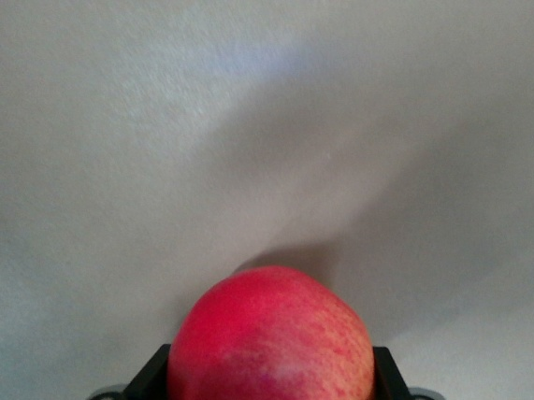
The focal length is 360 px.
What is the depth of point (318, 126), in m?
0.151
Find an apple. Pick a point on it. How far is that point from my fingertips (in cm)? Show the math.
Where the fingertips would meet: pixel (277, 357), depth ≈ 16.4 cm
Apple: pixel (271, 359), depth ≈ 11.4 cm
Forward = object depth − fingertip depth = 11.4 − 16.4 = -5.0 cm
Right of the fingertips ≈ 0.1 cm
Down from the fingertips ≈ -1.7 cm
Straight-line distance = √(forward² + right² + down²) = √((-5.0)² + 0.1² + (-1.7)²) = 5.3 cm
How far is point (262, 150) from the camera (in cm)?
15.3
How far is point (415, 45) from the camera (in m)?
0.143
